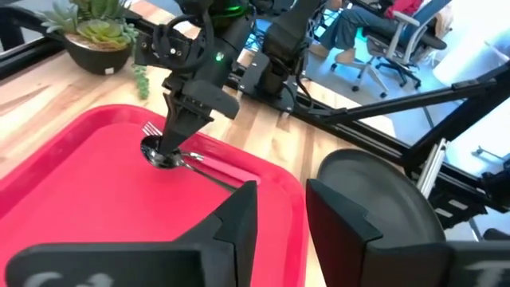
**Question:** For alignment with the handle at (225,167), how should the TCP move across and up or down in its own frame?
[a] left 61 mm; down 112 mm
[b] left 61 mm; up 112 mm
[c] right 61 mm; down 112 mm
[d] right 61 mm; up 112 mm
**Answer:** [a] left 61 mm; down 112 mm

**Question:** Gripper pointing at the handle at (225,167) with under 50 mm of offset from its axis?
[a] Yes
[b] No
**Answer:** [b] No

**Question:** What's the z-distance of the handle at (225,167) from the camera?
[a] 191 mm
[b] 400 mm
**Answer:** [b] 400 mm

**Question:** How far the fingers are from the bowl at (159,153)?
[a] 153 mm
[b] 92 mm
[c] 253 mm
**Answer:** [c] 253 mm

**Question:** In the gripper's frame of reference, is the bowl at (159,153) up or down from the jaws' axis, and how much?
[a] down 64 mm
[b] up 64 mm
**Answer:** [a] down 64 mm

